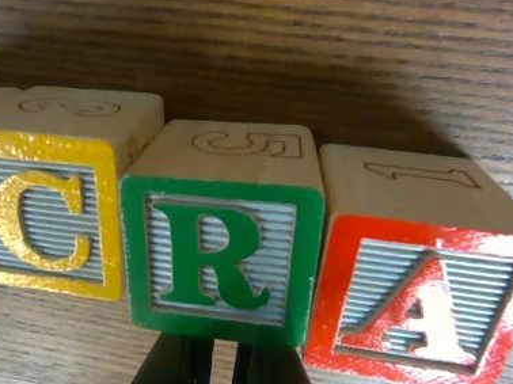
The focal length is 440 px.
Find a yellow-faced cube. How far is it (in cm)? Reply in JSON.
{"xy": [42, 149], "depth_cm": 6.7}
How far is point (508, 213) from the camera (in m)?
0.065
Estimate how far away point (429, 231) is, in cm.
6.1
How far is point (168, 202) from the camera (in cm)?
6.5
